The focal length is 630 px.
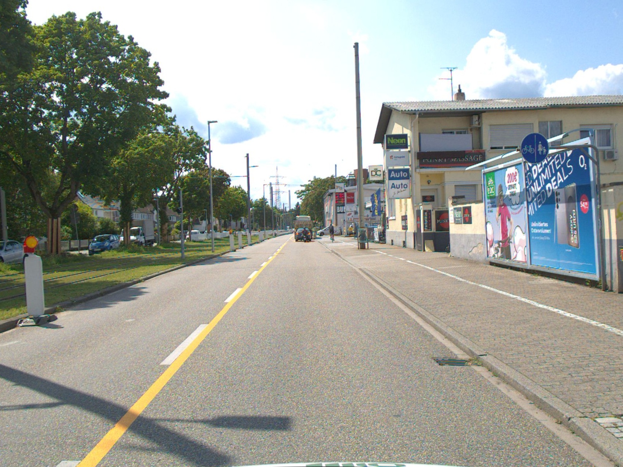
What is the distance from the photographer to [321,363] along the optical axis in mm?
7196

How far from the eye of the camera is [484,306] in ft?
36.9

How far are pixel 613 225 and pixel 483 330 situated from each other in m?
5.14

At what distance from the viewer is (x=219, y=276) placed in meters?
19.9

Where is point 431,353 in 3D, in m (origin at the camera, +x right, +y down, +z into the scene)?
(1.50, 1.44, 7.86)

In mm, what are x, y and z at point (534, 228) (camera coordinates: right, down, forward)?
(5809, -126, 16257)

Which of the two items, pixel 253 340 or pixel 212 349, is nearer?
pixel 212 349

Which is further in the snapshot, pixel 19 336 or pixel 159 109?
pixel 159 109

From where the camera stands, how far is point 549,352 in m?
7.28

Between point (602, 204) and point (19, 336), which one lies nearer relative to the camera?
point (19, 336)

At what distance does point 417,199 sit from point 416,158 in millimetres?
2100

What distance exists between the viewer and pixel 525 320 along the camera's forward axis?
31.3ft

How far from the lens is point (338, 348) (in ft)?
26.7

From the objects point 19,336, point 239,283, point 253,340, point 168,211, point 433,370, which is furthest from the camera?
point 168,211

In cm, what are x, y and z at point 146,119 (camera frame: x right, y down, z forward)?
(-978, -646, 3746)

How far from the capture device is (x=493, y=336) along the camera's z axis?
8571 mm

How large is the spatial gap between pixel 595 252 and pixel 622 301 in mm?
2591

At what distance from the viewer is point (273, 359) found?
24.1 ft

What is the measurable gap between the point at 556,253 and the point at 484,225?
5.79 m

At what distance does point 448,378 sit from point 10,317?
8558mm

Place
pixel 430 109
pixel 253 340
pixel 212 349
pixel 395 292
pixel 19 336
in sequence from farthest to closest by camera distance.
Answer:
1. pixel 430 109
2. pixel 395 292
3. pixel 19 336
4. pixel 253 340
5. pixel 212 349

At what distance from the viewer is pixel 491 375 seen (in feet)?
22.1

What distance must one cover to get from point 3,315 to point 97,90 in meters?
29.8
